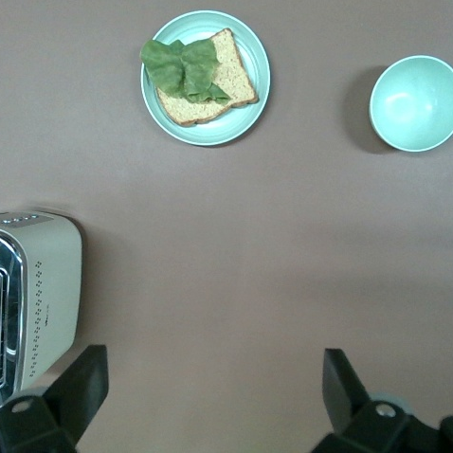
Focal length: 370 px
(1) Which way must you shift to be aligned with the toaster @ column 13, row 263: left or right?
Solution: Left
(2) what is distance of the toaster to the camera
Solution: 45.2 cm
